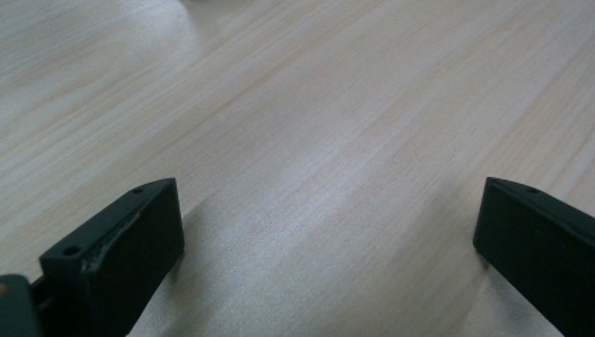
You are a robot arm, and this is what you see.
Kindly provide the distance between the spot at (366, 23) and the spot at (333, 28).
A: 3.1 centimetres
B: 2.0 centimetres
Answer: B
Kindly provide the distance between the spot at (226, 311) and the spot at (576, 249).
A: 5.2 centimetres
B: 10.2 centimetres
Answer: B
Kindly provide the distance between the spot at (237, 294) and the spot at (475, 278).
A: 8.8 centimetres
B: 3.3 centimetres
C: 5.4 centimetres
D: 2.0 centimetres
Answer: A
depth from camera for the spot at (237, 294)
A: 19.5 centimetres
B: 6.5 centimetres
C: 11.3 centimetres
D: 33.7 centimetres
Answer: C
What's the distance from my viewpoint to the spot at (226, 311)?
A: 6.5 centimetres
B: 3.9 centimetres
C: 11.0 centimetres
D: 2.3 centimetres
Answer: C
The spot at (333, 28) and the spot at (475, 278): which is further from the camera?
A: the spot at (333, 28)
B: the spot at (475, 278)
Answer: A
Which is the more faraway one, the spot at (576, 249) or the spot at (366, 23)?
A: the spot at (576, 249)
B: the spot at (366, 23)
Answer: B
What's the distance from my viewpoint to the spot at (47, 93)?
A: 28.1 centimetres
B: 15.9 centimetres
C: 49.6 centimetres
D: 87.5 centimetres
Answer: B
